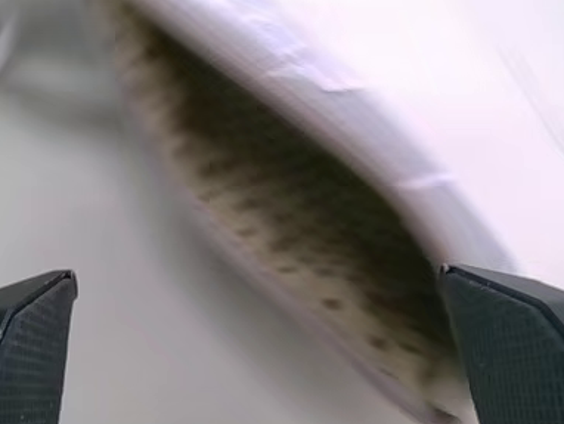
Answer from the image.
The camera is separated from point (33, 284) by 8.5 centimetres.
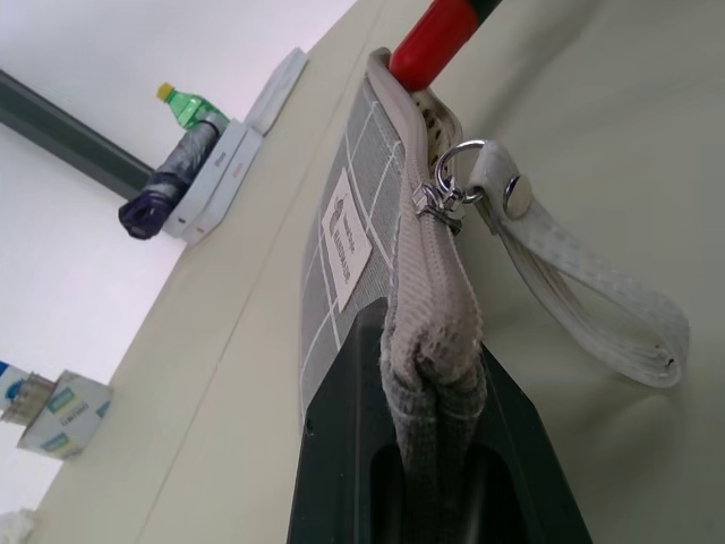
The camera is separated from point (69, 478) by 47.2 centimetres.
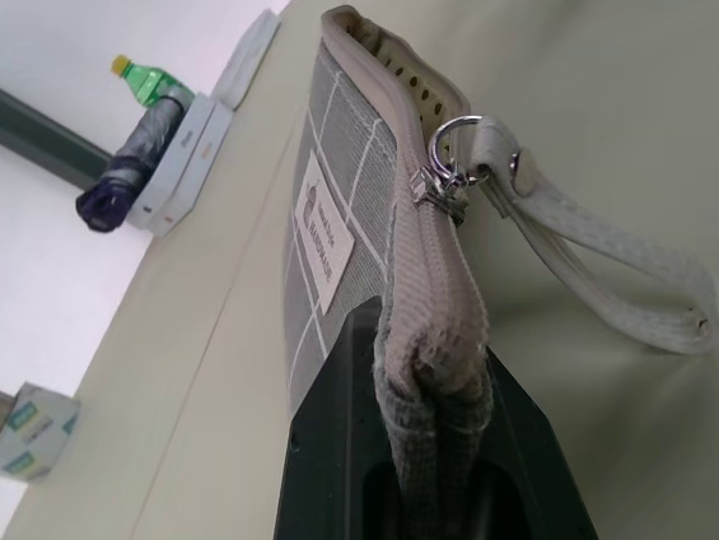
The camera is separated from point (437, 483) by 6.1 centimetres.
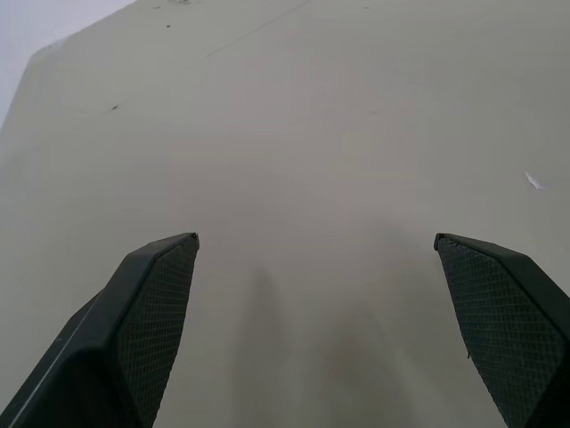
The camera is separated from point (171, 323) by 7.8 centimetres.
